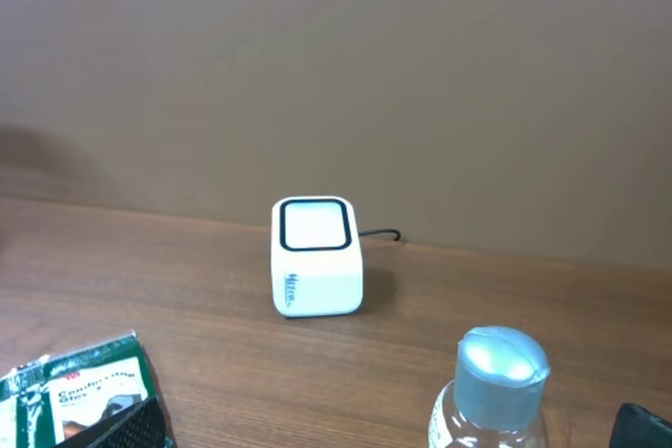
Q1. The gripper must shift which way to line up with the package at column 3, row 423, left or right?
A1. Left!

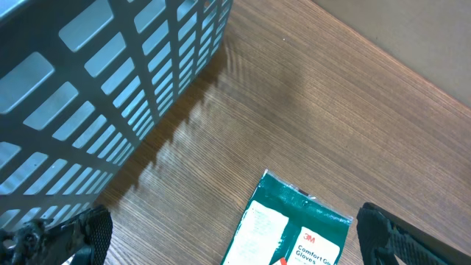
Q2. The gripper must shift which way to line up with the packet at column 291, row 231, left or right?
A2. Right!

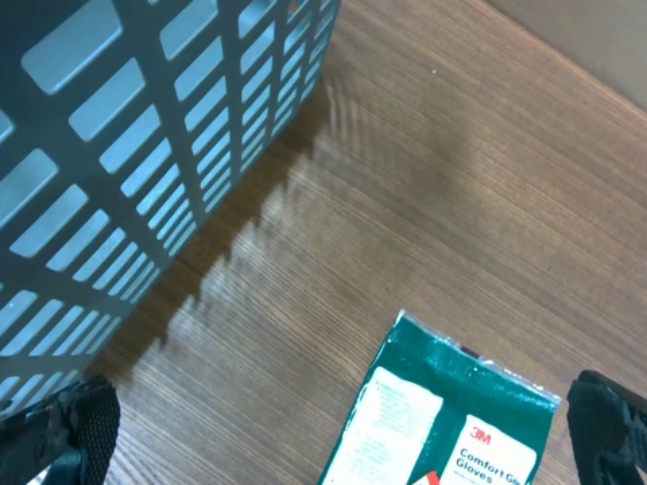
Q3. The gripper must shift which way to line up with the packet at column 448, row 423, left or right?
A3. Right!

